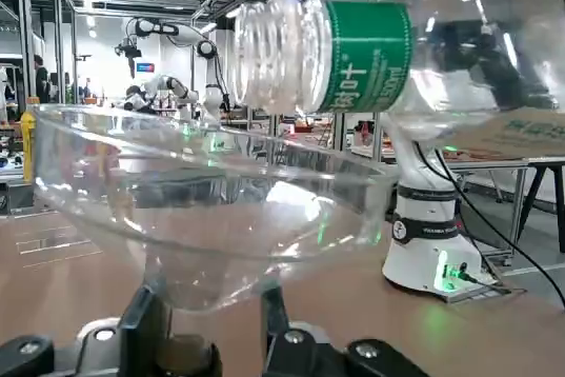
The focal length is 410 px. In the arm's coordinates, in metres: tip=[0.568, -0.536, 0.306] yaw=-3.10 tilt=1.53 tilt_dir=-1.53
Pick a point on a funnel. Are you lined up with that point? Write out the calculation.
Funnel: pixel (223, 214)
Going straight down, the gripper lands at: (214, 343)
Offset right in the image ≈ 0.006 m
Offset up in the image ≈ -0.043 m (measured in the arm's xy plane; from this camera angle, the point appears above the landing spot)
Image right, in the arm's axes = (cos(yaw), sin(yaw)) = (cos(-3.10), sin(-3.10)) = (-0.999, -0.042)
Image up, in the arm's axes = (-sin(yaw), cos(yaw)) = (0.042, -0.999)
Move = offset right × image right + offset up × image up = 0.006 × (-0.999, -0.042) + (-0.043) × (0.042, -0.999) = (-0.008, 0.043) m
Target = tip + move = (0.568, -0.536) + (-0.008, 0.043) = (0.560, -0.493) m
Distance to move = √((-0.008)² + 0.043²) = 0.044 m
Lined up (within 0.02 m)? 0.044 ≥ 0.02, so no
